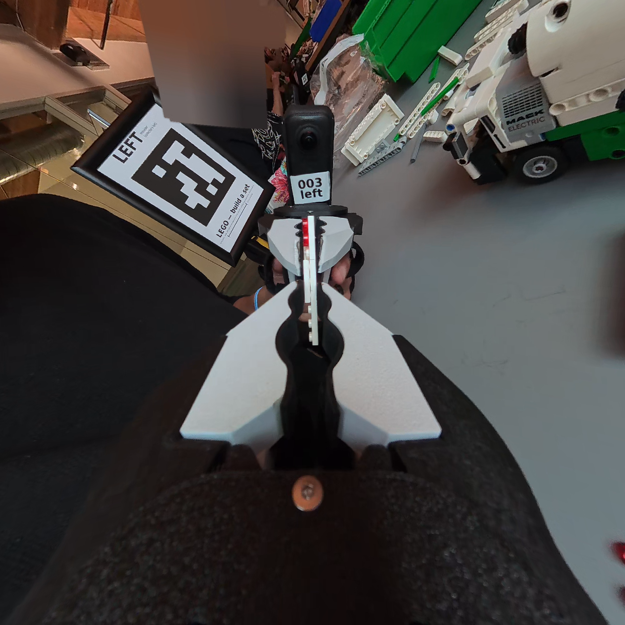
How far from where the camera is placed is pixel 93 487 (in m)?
0.15

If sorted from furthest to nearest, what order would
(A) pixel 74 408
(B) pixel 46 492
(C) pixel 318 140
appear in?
(C) pixel 318 140 > (A) pixel 74 408 > (B) pixel 46 492

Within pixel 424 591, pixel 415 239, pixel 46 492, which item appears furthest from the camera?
pixel 415 239

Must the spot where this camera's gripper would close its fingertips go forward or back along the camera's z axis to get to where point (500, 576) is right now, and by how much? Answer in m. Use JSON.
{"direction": "back", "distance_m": 0.112}

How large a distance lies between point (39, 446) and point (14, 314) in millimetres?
101

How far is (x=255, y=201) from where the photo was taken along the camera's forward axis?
0.63 m

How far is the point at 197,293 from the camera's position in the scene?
30.4cm

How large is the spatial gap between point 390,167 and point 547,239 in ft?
0.85

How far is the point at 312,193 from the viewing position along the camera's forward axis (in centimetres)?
27.2

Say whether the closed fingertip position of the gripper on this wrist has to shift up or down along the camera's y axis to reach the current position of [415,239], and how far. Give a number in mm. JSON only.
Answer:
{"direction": "up", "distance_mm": 59}

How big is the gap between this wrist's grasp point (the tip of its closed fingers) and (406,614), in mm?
130

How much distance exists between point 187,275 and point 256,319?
253 millimetres

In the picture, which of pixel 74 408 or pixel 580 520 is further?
pixel 74 408

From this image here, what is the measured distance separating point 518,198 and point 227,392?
0.24 metres

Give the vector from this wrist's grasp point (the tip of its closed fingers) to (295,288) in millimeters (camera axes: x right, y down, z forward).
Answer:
(-7, 4, -29)

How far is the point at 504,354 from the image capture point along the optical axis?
160 mm

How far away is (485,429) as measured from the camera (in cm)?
6.4

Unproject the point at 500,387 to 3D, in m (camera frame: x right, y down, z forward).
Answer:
(0.110, 0.044, 0.154)

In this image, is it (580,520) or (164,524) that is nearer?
(164,524)

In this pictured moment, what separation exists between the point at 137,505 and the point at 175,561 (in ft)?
0.05

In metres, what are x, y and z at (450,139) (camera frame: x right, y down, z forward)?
(0.096, -0.121, 0.183)

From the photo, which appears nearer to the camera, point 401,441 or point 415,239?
point 401,441

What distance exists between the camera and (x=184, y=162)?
0.55m

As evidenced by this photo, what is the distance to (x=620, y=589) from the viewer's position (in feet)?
0.32

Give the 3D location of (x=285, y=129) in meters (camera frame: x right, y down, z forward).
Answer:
(-0.024, -0.160, 0.229)

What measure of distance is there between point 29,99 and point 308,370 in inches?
136.94

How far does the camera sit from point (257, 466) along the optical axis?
0.06m
